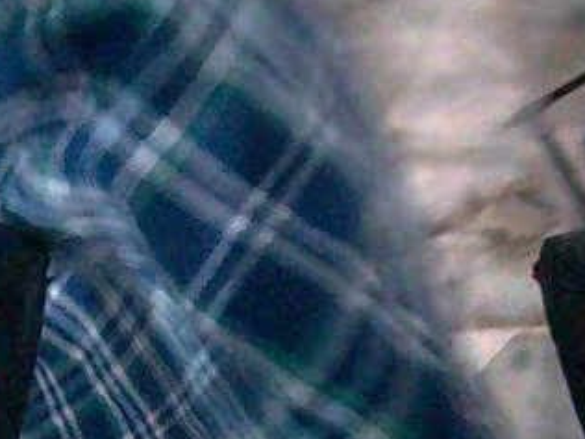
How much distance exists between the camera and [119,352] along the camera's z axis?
12.6cm

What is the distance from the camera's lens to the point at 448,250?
102.5cm

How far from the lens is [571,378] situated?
0.10 metres

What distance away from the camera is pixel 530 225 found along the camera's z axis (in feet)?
3.59

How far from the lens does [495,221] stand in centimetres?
107.0

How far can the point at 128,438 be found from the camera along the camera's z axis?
0.438 ft
